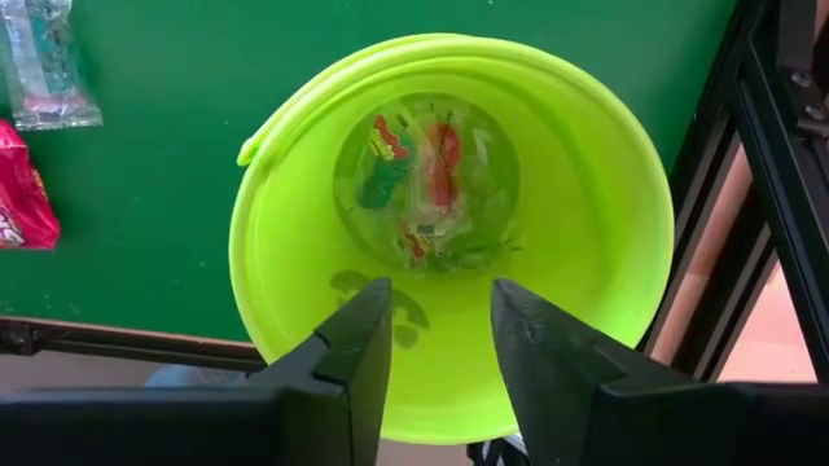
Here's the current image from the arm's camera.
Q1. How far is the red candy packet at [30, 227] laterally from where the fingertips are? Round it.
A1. Left by 22 centimetres

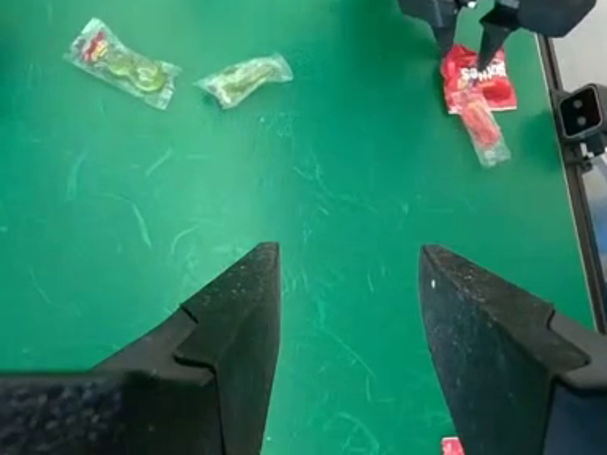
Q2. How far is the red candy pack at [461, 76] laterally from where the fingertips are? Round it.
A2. Right by 14 centimetres

